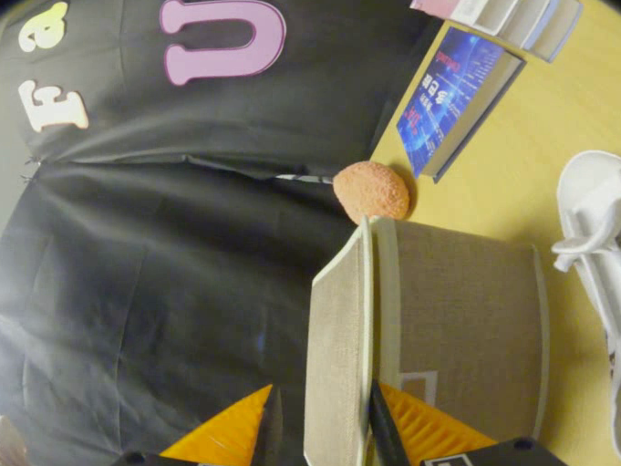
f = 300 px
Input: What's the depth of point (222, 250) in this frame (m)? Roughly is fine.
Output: 0.82 metres
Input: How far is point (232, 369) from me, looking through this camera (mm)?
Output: 642 millimetres
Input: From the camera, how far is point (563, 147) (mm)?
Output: 201 millimetres
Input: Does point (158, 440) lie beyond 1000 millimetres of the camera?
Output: no
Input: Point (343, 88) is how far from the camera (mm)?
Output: 684 millimetres
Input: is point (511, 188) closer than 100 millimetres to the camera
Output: no
